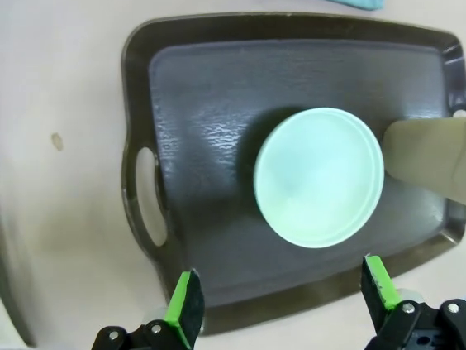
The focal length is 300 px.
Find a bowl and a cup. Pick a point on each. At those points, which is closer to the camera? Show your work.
Bowl: at (319, 176), depth ≈ 27.3 cm
Cup: at (451, 170), depth ≈ 22.4 cm
Depths: 22.4 < 27.3
Closer: cup
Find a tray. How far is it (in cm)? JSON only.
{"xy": [199, 108], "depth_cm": 24.6}
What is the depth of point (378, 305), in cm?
10.4
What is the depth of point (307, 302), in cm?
29.7
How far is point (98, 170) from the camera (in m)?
0.22
